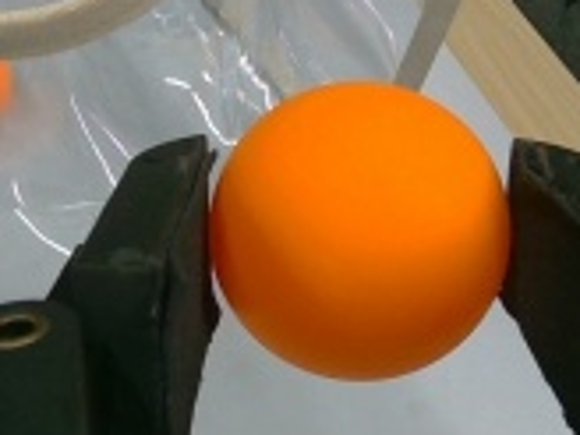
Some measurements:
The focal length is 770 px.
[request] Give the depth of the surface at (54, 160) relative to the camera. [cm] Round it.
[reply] Close to 34cm.
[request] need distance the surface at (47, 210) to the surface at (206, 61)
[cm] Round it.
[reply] Best guess: 12cm.
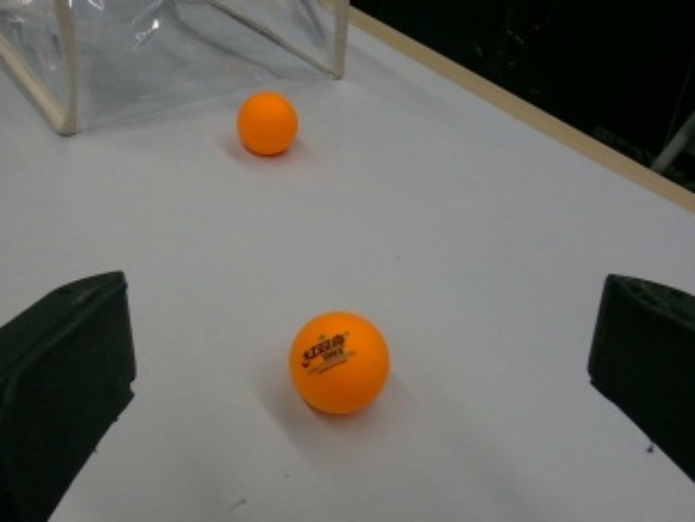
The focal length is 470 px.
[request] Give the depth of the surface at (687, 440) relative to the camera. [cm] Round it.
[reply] Close to 7cm.
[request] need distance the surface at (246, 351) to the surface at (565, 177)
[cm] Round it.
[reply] Best guess: 29cm.
